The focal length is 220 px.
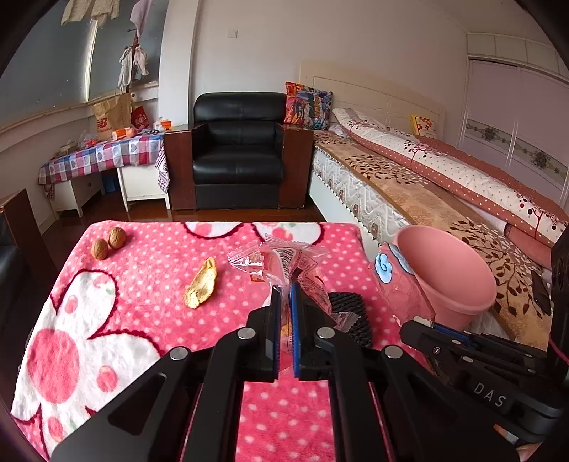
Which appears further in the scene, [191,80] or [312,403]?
[191,80]

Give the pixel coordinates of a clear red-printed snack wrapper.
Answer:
(285,259)

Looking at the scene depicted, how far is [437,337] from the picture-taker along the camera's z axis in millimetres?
105

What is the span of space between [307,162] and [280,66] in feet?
3.373

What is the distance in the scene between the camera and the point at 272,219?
4.453 feet

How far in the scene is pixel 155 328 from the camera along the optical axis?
19.7 centimetres

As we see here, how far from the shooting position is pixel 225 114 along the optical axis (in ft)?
4.900

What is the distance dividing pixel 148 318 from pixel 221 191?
1.182 metres

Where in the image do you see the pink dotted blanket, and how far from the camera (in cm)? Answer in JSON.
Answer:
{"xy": [142, 284], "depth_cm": 24.4}

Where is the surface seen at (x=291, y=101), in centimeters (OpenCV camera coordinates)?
(4.5, -102.1, 145.9)

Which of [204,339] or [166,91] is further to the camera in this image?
[166,91]

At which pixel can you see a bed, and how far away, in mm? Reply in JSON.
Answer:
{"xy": [427, 185], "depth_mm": 682}

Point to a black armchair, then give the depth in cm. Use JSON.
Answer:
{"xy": [238, 149], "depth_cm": 137.6}

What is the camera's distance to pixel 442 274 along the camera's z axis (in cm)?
38.7

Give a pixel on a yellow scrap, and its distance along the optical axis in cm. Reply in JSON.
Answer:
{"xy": [202, 284], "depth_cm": 26.0}

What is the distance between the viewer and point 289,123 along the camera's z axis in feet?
4.913

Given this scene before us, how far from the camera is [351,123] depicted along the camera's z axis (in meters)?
1.297

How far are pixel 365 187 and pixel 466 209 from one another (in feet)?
1.285

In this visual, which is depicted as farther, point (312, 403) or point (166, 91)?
point (166, 91)

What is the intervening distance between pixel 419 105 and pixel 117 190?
10.389 feet

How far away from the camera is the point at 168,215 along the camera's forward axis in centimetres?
132.1

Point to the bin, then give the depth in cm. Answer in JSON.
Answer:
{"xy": [445, 270], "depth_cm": 38.3}

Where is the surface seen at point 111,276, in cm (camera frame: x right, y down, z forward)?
(-25.4, 6.2, 24.1)
